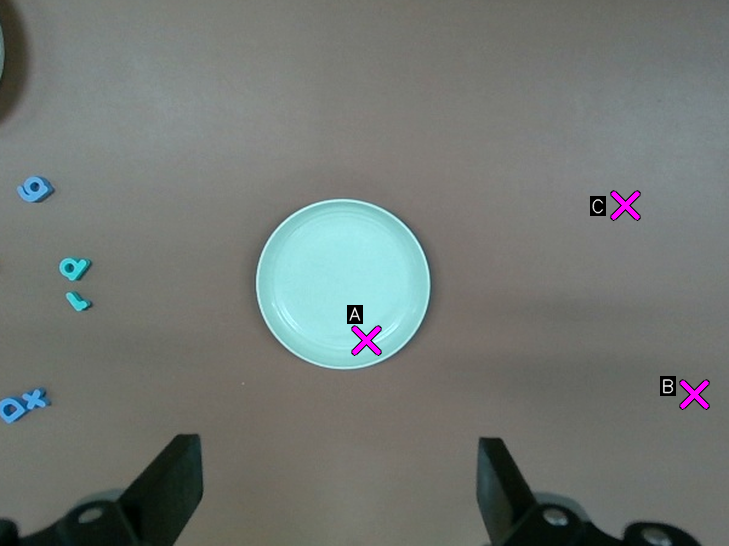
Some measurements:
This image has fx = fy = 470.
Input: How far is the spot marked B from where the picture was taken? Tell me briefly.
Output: 57.1cm or so.
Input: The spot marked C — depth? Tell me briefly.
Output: About 53.4cm.
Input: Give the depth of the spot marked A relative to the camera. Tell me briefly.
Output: It's about 56.6cm away.
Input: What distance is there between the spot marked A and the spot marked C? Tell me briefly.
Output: ~34.0cm
